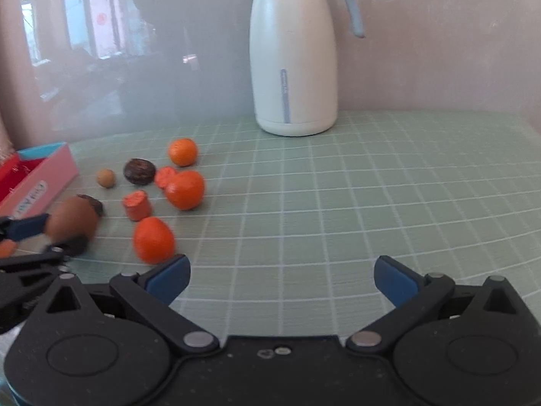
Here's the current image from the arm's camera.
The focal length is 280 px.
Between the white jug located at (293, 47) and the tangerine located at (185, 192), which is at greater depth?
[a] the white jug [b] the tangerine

a

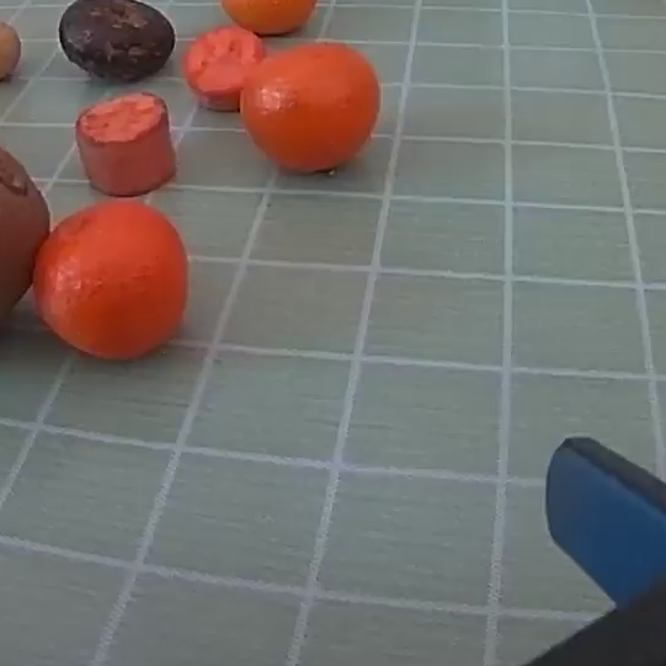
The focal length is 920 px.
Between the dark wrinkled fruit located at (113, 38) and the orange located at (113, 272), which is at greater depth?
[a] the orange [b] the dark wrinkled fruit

b

